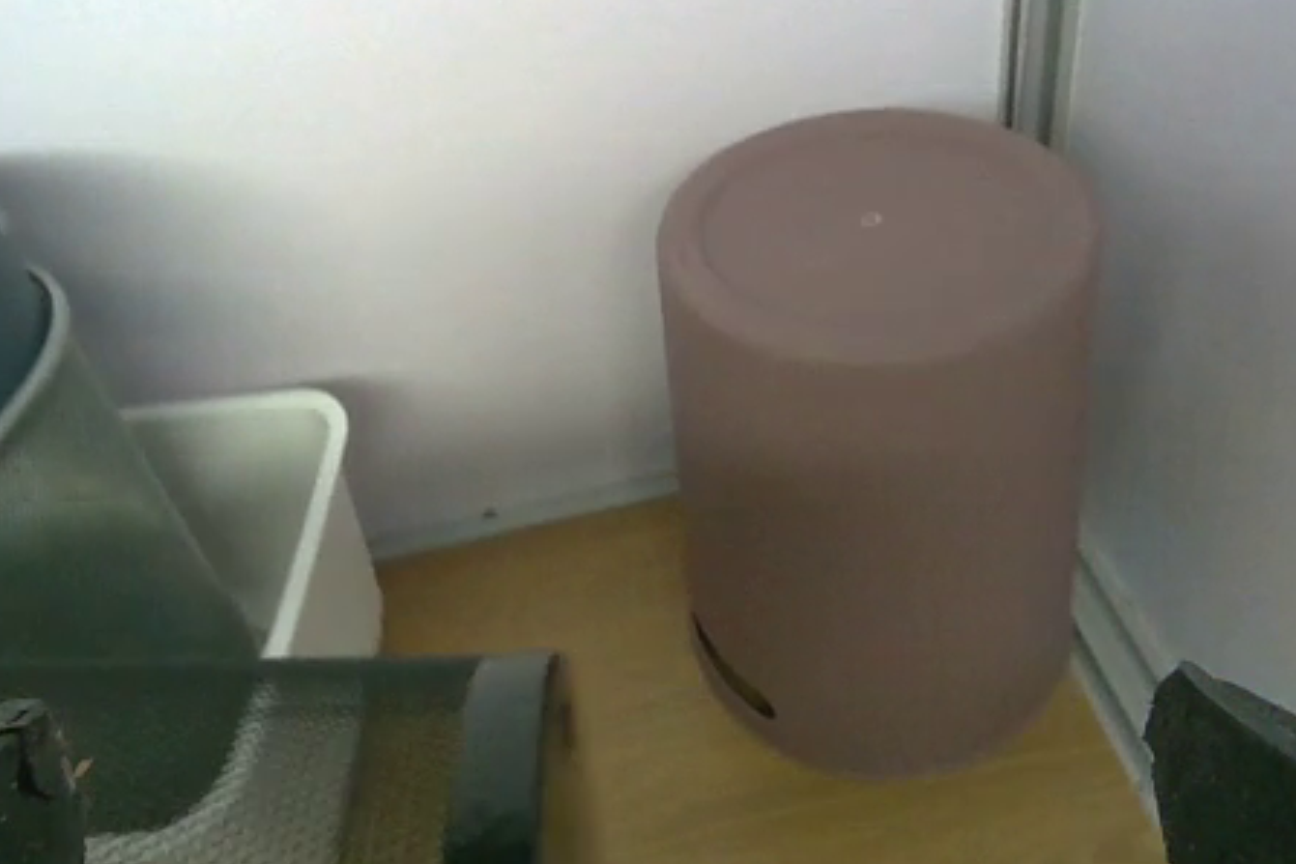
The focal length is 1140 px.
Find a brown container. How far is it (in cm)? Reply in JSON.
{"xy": [874, 273], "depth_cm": 46.6}
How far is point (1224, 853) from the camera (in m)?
0.083
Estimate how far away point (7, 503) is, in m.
0.463
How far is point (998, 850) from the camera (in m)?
0.562
